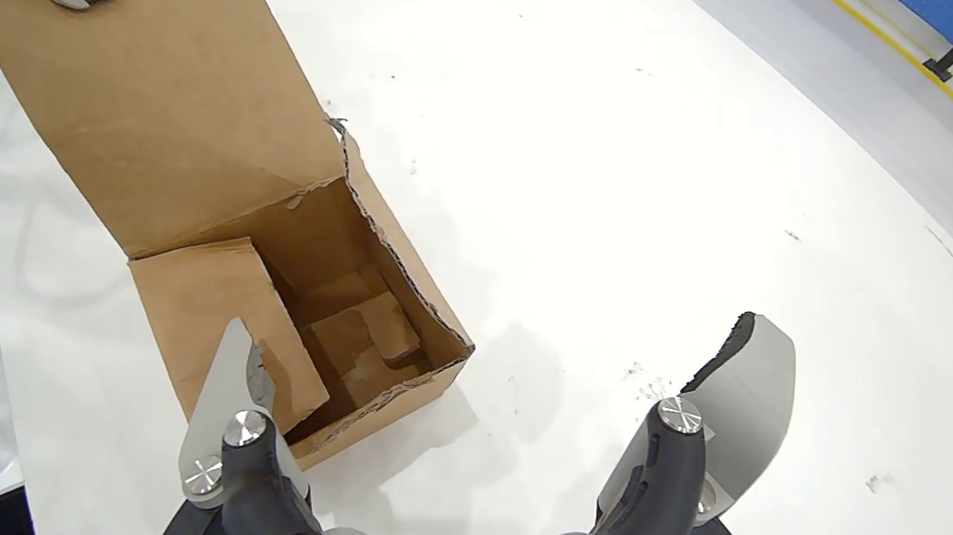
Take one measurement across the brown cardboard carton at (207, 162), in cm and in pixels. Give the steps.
Real size ≈ 7.9 cm
Edge pixels: (103, 222), (316, 100)
Size in the image = √((316 − 103)² + (222 − 100)²) = 245 px
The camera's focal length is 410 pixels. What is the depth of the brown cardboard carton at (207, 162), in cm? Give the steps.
Depth = focal length × real size ÷ size in the image = 410 × 7.9 ÷ 245 = 13.2 cm
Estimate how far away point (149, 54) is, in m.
0.121
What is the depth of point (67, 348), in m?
0.201
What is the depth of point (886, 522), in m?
0.196
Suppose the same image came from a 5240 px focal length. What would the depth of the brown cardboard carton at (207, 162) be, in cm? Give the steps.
Depth = focal length × real size ÷ size in the image = 5240 × 7.9 ÷ 245 = 169.0 cm
